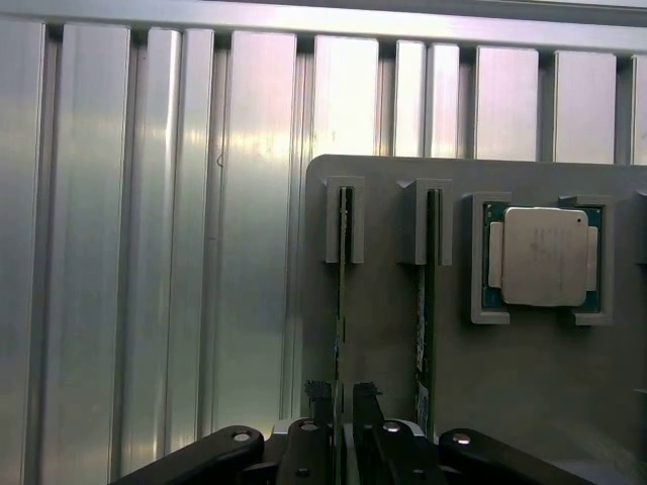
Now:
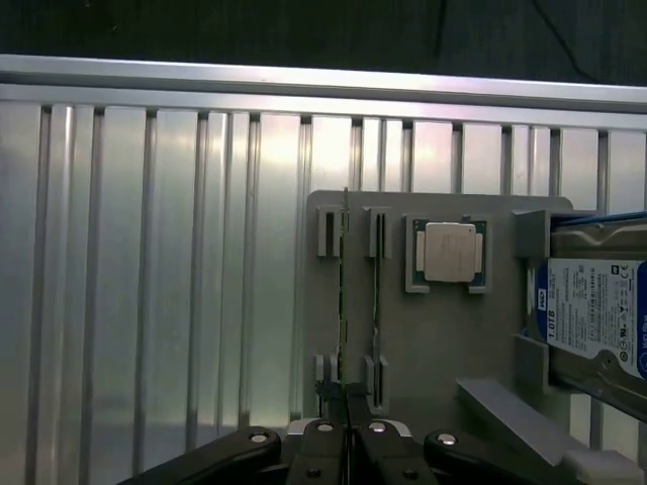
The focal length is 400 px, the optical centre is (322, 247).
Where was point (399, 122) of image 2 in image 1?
[455, 49]
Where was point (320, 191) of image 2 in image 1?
[329, 156]
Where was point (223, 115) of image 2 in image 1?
[173, 34]
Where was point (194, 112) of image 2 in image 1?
[125, 28]
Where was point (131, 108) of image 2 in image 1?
[22, 21]
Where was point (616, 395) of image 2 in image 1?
out of view
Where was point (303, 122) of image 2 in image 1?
[301, 50]
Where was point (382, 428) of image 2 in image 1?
on the gripper
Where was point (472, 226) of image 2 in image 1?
[582, 214]
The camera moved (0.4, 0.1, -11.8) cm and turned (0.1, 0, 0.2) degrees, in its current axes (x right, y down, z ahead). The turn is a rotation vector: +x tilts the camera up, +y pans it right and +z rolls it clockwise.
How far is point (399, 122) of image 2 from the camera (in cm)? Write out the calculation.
Same point in image 1: (455, 49)
Lens distortion: small
With the camera's turn undone = (455, 49) rotated by (-0.1, 0, -0.2) degrees = (454, 49)
Parallax in y = 49 - 122 = -73 px
Pixels from centre = 49 - 247 = -198 px
Depth = (focal length × move down - pixels from centre × move ahead) / parallax = (400 × 0.1 - (-198) × (-11.8)) / (-73) = (40 - 2336.4) / (-73) = -2296.4 / (-73) = 31.5 cm
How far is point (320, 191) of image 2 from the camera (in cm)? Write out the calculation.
Same point in image 1: (329, 156)
Lens distortion: small
With the camera's turn undone = (329, 156) rotated by (-0.1, 0, -0.2) degrees = (329, 157)
Parallax in y = 157 - 191 = -34 px
Pixels from centre = 157 - 247 = -90 px
Depth = (focal length × move down - pixels from centre × move ahead) / parallax = (400 × 0.1 - (-90) × (-11.8)) / (-34) = (40 - 1062) / (-34) = -1022 / (-34) = 30.1 cm
